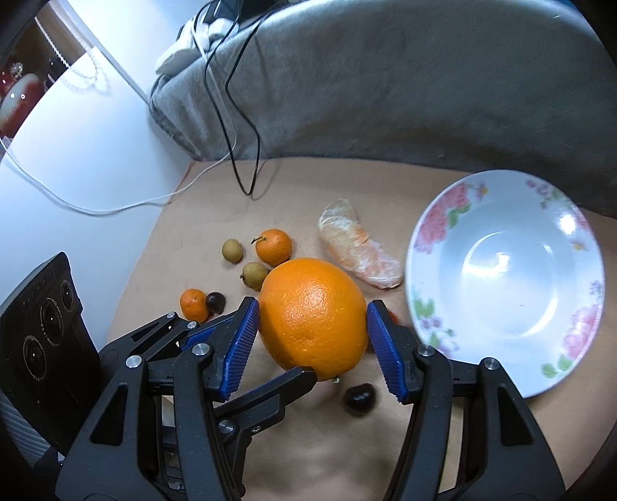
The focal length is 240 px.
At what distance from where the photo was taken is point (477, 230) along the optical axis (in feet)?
0.526

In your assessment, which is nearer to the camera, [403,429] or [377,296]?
[403,429]

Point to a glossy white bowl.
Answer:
(570,215)

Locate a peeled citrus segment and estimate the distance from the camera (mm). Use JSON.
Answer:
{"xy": [358, 251], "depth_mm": 190}

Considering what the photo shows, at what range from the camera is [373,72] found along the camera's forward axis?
0.508ft

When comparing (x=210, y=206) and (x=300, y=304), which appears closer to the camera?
(x=300, y=304)

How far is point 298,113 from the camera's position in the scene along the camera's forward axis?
9.41 inches

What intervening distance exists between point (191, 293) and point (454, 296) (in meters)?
0.255

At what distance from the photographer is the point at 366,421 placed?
13.7 cm

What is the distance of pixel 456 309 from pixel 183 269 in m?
0.330

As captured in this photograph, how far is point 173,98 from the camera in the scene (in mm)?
276

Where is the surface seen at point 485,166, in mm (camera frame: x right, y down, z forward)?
(172, -76, 178)

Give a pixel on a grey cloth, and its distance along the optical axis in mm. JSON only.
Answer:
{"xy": [385, 77], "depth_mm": 154}

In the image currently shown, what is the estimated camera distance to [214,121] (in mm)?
308

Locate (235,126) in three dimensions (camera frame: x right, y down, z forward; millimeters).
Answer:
(-109, -171, 306)

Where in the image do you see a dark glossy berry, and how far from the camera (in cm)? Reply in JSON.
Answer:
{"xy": [215, 301], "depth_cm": 23.6}

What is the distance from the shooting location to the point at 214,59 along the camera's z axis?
0.195m

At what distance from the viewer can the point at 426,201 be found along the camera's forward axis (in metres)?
0.206

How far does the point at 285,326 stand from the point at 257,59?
240 millimetres

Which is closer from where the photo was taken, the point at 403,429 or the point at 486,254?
the point at 403,429

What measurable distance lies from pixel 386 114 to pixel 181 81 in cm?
27.9

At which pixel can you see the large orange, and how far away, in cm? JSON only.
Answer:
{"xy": [313, 313], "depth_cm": 10.7}
